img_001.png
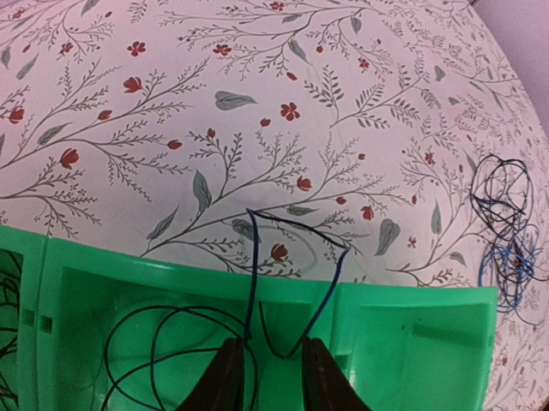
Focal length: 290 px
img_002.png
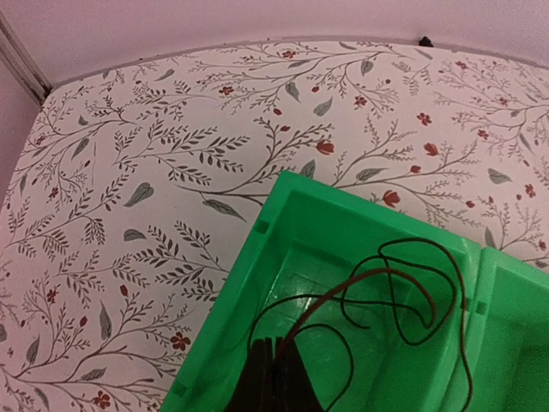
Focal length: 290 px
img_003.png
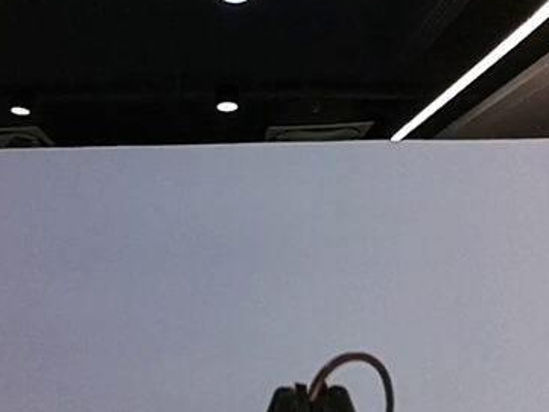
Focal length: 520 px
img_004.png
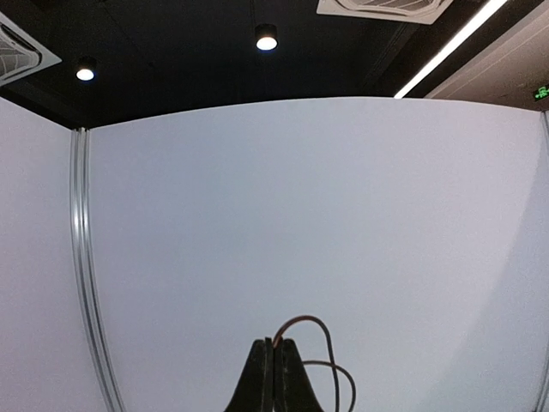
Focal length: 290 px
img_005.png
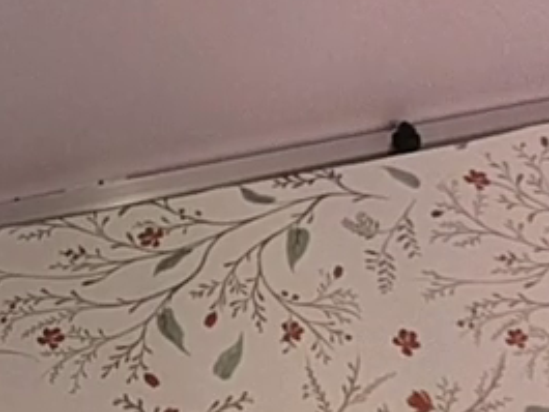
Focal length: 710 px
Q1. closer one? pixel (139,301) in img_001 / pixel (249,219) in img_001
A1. Pixel (139,301) in img_001.

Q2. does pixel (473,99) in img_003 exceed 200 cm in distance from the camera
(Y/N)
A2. Y

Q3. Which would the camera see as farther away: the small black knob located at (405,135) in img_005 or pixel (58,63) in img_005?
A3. The small black knob located at (405,135) in img_005 is further away.

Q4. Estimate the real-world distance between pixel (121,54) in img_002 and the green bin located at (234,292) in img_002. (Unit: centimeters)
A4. Roughly 40.1 cm in a straight line.

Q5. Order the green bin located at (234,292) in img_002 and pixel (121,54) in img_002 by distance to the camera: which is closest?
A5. The green bin located at (234,292) in img_002, by the look of it.

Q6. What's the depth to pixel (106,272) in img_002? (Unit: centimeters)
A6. 21.8 cm from the camera.

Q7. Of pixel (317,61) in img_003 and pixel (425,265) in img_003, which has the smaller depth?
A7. Pixel (425,265) in img_003.

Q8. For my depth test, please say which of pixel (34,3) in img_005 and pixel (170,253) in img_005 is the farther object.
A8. Looks like pixel (170,253) in img_005.

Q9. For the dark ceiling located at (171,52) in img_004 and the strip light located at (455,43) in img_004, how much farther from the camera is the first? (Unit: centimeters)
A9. Around 132.8 cm deeper.

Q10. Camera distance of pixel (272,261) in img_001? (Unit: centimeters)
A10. That's 19.3 cm.

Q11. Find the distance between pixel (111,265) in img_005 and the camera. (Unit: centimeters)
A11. It's 43.2 cm away.

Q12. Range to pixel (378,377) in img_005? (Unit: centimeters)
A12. Its depth is about 40.5 cm.

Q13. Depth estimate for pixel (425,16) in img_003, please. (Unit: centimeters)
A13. Roughly 347.6 cm.

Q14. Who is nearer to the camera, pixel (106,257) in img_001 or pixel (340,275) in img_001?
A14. Pixel (106,257) in img_001 is closer.

